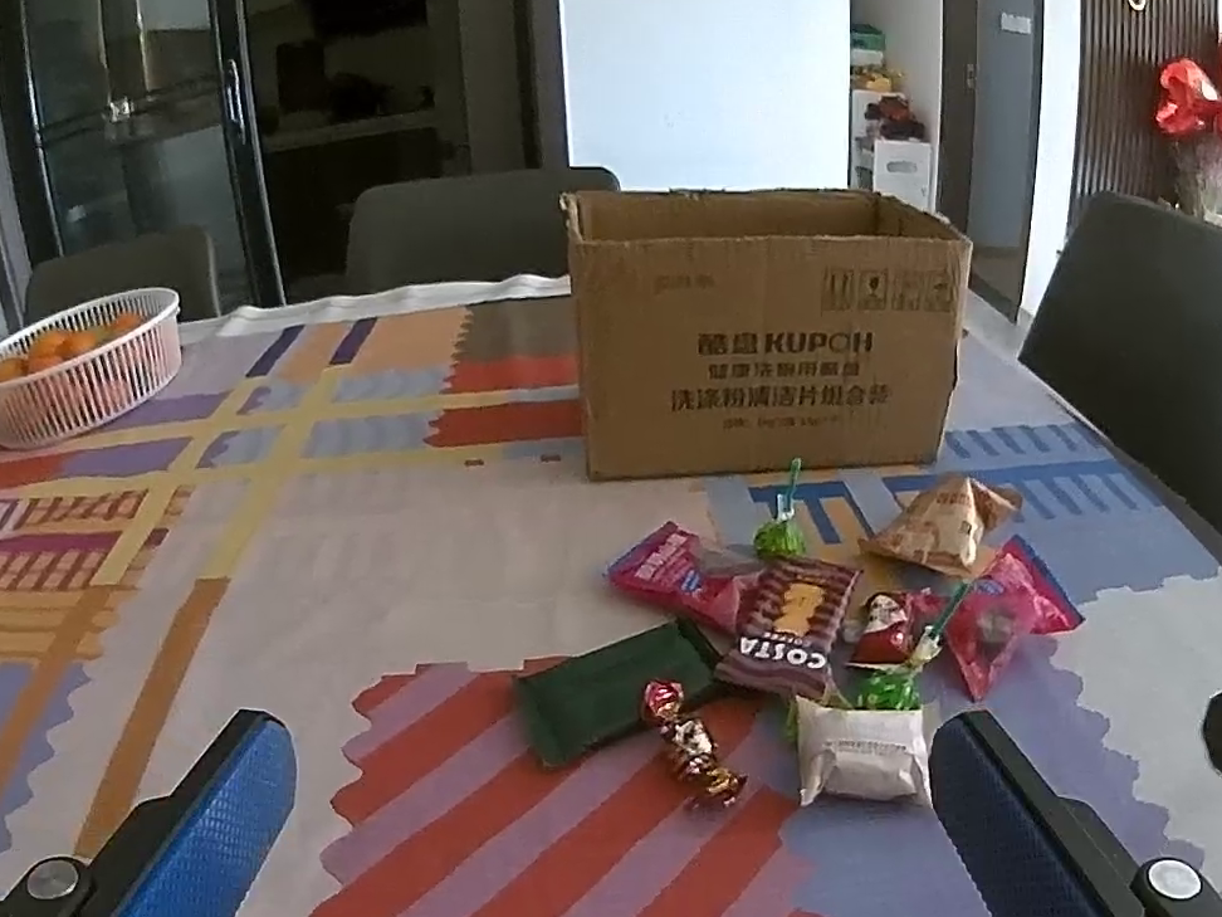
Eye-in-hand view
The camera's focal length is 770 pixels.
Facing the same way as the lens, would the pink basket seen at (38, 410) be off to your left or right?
left

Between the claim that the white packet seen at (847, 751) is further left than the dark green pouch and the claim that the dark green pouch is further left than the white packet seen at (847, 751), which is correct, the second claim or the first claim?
the second claim

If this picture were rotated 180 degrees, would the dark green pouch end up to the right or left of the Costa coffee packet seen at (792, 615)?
right

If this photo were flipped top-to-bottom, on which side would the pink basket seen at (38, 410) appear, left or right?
left

